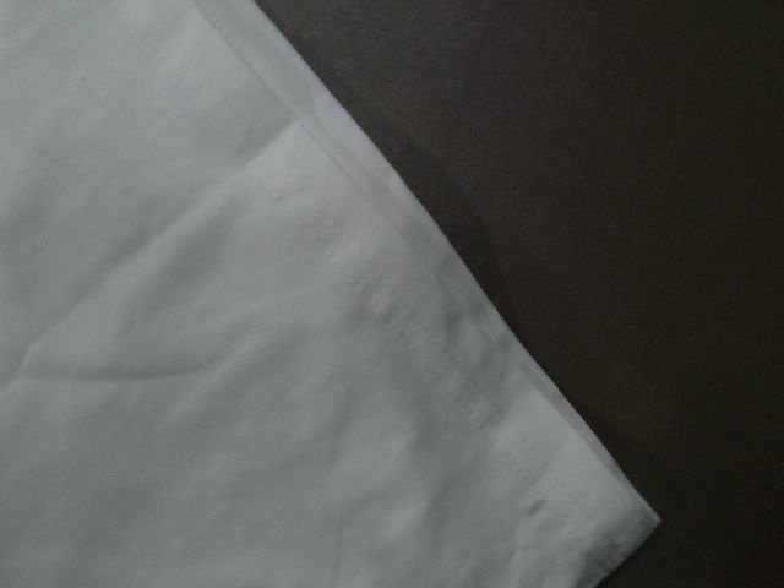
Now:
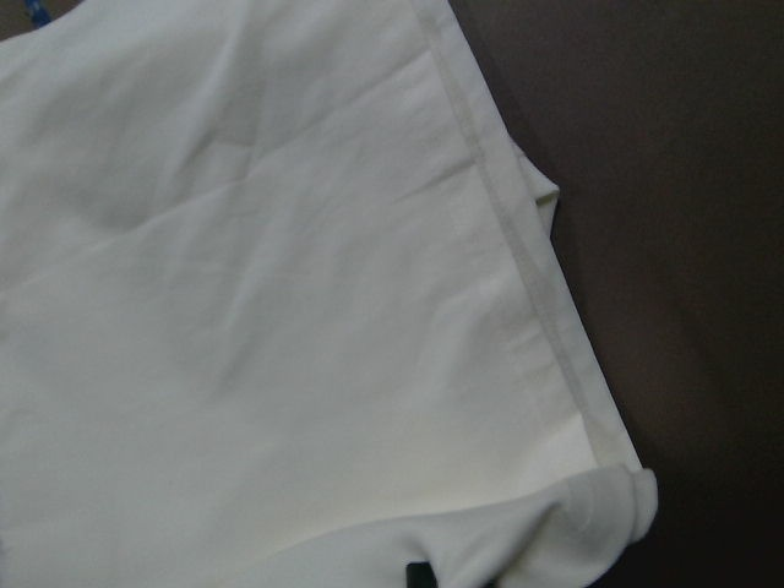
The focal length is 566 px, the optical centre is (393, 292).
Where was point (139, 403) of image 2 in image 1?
out of view
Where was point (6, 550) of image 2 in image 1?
out of view
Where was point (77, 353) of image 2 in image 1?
out of view
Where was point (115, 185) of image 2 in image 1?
out of view
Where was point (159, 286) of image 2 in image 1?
out of view
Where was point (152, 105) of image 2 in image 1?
out of view
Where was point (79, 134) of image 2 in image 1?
out of view
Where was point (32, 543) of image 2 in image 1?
out of view
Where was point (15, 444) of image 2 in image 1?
out of view
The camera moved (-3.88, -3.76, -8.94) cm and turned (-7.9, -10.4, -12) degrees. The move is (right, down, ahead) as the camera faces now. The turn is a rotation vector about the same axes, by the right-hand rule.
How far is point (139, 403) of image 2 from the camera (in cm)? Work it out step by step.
Same point in image 1: out of view, so can't triangulate
Depth by eye: about 29.9 cm
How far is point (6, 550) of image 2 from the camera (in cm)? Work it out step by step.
Same point in image 1: out of view, so can't triangulate
Depth by eye: about 32.9 cm
